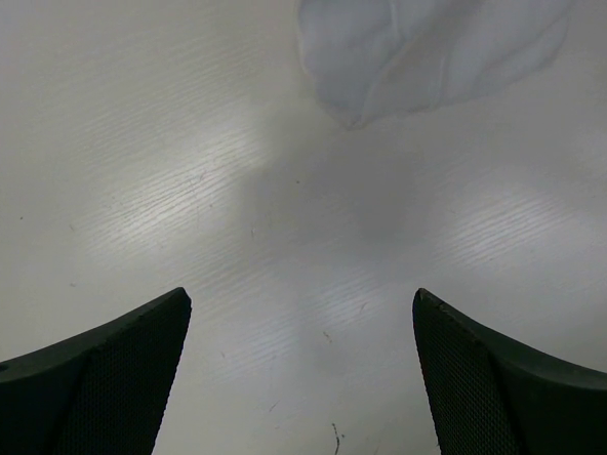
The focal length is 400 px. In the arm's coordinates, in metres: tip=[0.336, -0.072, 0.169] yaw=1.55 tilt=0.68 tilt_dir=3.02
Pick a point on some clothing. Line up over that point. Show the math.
Clothing: at (429, 52)
Spot straight below the gripper: (290, 229)
Offset right in the picture ≈ 0.096 m
Offset up in the picture ≈ 0.126 m
Picture right, in the arm's axes = (cos(yaw), sin(yaw)) = (cos(1.55), sin(1.55)) = (0.021, 1.000)
Picture up, in the arm's axes = (-sin(yaw), cos(yaw)) = (-1.000, 0.021)
Move = offset right × picture right + offset up × picture up = 0.096 × (0.021, 1.000) + 0.126 × (-1.000, 0.021) = (-0.124, 0.099) m
Target = tip + move = (0.336, -0.072) + (-0.124, 0.099) = (0.212, 0.027) m
Distance to move = √((-0.124)² + 0.099²) = 0.159 m
Lined up before moving (within 0.02 m)? 0.159 ≥ 0.02, so no
